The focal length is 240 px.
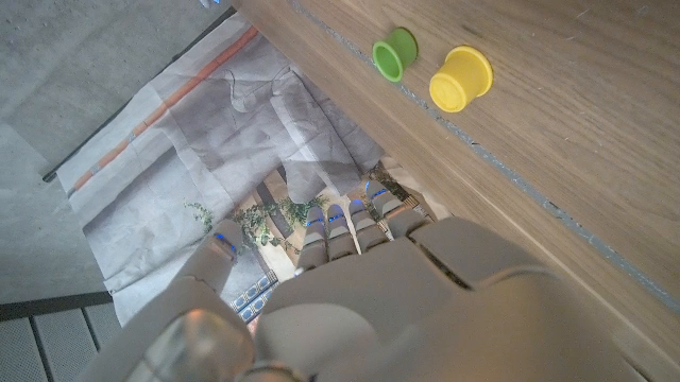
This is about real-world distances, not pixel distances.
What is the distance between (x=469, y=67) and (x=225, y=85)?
0.759 m

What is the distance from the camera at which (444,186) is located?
0.479 meters

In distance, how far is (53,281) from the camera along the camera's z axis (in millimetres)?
1152

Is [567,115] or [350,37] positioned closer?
[567,115]

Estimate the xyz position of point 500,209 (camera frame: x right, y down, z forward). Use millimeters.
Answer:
(263, 19, 376)

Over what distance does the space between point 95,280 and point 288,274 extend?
56.09 inches

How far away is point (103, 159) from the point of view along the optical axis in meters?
0.800

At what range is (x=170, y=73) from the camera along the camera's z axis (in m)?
0.821

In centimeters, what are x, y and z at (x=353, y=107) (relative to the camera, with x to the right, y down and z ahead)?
(4.6, -20.1, 58.4)

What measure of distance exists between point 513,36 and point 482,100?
0.072 meters

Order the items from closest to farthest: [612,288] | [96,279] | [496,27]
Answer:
[496,27] < [612,288] < [96,279]

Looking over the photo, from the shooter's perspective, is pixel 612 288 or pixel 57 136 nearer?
pixel 612 288

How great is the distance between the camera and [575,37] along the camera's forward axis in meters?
0.163

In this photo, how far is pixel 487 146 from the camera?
0.304m

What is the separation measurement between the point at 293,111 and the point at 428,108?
444 millimetres

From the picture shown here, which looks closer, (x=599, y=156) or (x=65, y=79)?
(x=599, y=156)

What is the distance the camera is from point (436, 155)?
0.421 meters

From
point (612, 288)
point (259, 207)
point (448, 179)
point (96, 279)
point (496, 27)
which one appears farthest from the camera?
point (96, 279)

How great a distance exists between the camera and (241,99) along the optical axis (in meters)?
0.741

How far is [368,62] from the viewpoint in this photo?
386 millimetres

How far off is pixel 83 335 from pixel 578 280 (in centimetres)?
186.7

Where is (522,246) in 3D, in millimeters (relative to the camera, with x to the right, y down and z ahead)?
(318, 78, 403)

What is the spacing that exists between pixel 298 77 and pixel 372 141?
1.007 feet
